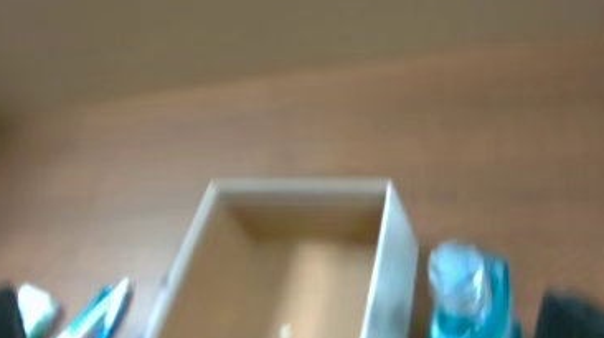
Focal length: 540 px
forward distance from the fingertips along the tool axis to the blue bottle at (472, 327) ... 17 cm
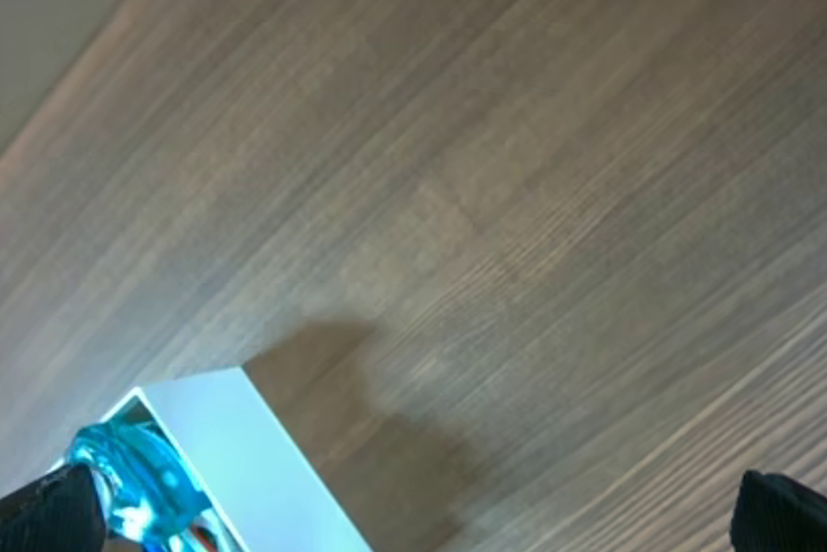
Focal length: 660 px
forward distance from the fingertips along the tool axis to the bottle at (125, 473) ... 19 cm
